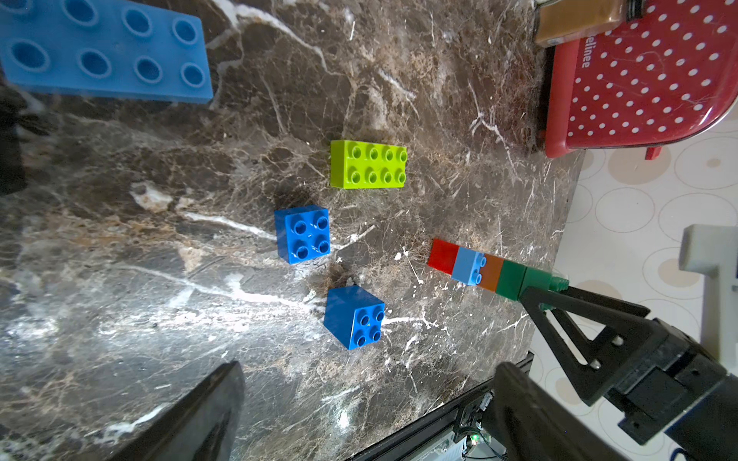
sideways offset of the light blue oblong brick located at (104,51) from fingertips = left by 10cm
TCP to the light blue oblong brick located at (104,51) along tool axis = 6cm
the light blue oblong brick located at (104,51) up/down from approach axis (gripper frame) = up by 10cm
